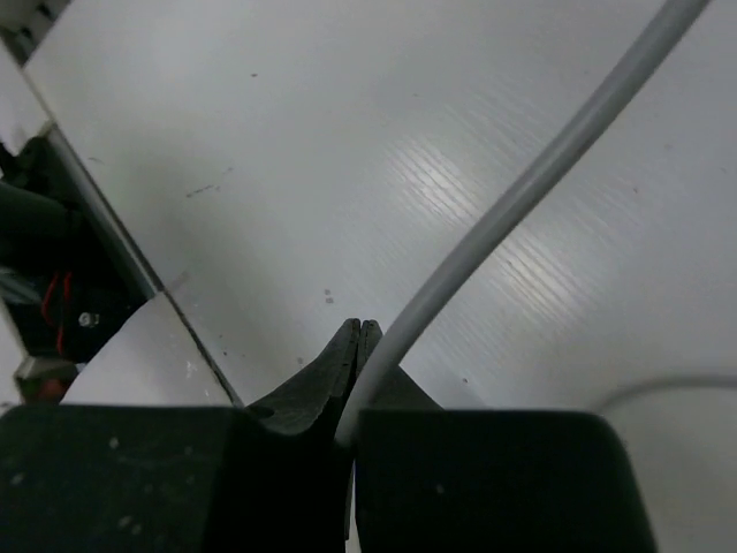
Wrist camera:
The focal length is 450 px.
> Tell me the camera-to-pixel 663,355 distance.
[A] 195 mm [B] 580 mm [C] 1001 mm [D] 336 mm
A
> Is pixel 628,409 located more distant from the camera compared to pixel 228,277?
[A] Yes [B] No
B
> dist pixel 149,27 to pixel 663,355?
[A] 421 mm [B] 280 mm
A
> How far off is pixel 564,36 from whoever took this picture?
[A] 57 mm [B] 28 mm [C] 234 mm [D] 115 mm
C
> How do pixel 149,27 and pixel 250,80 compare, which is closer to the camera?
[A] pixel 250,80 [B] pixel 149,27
A
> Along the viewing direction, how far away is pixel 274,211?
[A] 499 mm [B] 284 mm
B
